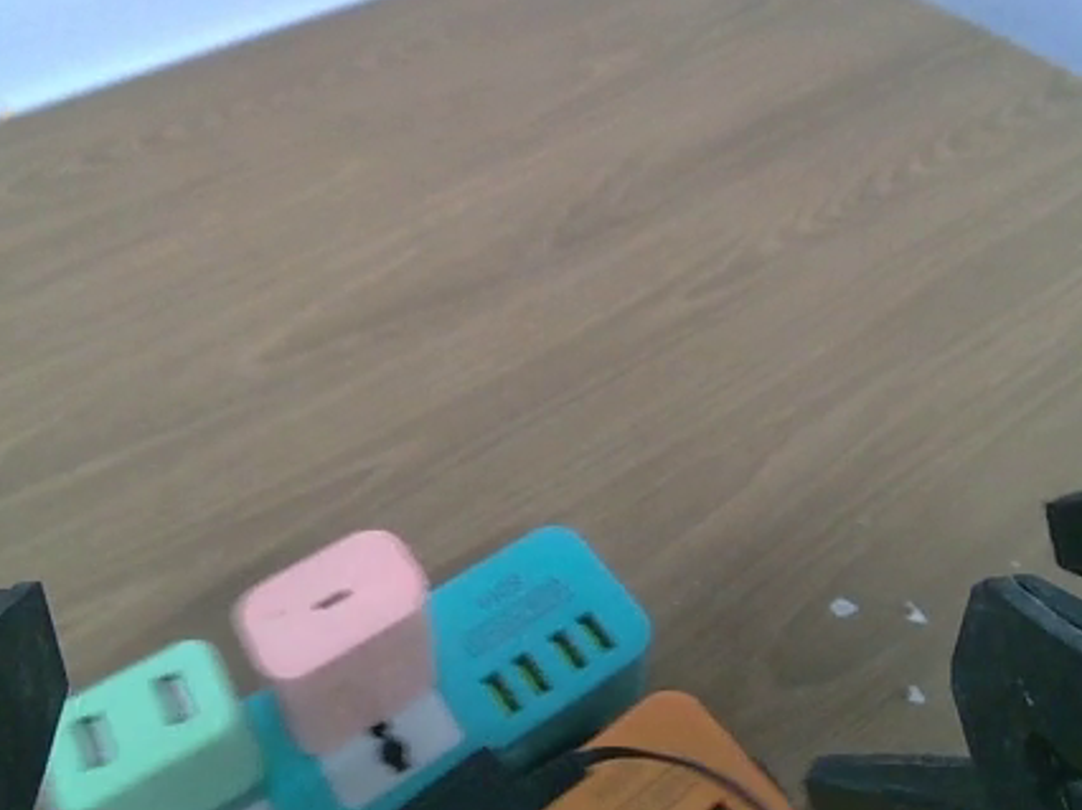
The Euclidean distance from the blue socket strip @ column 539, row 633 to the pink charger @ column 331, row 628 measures 7.0 cm.
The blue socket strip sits 27.6 cm from the camera.
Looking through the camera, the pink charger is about 23.1 cm away.
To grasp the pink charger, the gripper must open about 4.0 cm.
